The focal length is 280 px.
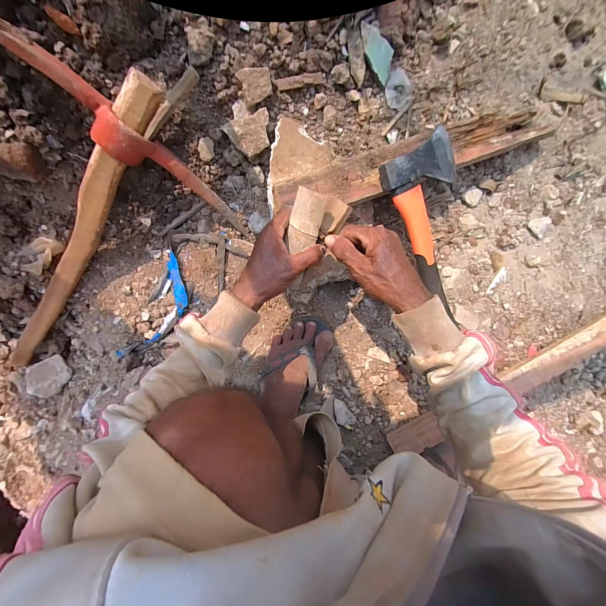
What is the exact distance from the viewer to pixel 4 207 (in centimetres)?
45.8

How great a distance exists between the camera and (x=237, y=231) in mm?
554

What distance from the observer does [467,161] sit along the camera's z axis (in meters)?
0.46

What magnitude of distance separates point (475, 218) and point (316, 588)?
0.60 meters

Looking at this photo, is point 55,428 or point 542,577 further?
point 55,428

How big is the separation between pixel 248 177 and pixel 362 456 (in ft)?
1.94

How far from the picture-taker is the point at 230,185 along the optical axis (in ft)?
1.77

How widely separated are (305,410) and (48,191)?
0.59 m

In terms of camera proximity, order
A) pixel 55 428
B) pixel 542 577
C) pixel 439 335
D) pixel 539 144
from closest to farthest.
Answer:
1. pixel 542 577
2. pixel 439 335
3. pixel 539 144
4. pixel 55 428

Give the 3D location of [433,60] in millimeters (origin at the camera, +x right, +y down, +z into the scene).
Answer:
(242, -450, 528)

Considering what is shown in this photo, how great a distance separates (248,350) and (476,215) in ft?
1.68

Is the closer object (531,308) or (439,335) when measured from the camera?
(439,335)

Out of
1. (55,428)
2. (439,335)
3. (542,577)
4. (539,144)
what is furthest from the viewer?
(55,428)

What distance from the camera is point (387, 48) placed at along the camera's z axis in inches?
18.90

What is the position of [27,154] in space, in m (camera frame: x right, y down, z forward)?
(-0.386, -0.209, 0.399)

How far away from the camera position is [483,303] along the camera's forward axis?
0.54m

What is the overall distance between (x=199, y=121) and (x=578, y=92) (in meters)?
0.68

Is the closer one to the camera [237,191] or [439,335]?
[439,335]

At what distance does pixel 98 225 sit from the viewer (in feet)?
1.54

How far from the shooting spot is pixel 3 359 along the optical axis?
633 mm

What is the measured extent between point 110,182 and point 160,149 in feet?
0.30

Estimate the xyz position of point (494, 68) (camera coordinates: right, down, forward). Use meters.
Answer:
(0.343, -0.422, 0.510)

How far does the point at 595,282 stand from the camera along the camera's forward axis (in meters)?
0.54
